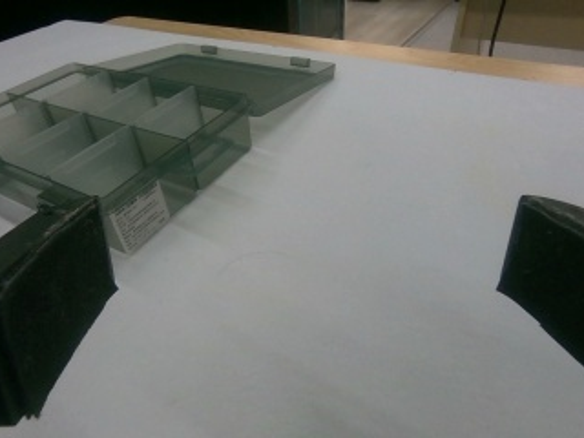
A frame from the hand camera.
Operator: How far does point (413, 108) lie from the point of view of this shot?
Robot: 330 mm
Operator: From where this photo was taken, how far away is point (325, 287)?
Robot: 199 mm
Operator: Please tell me whether point (438, 194) or point (50, 260) is farther from the camera.
Robot: point (438, 194)
Operator: What is the distance between the camera and point (48, 358)?
Robot: 65 mm
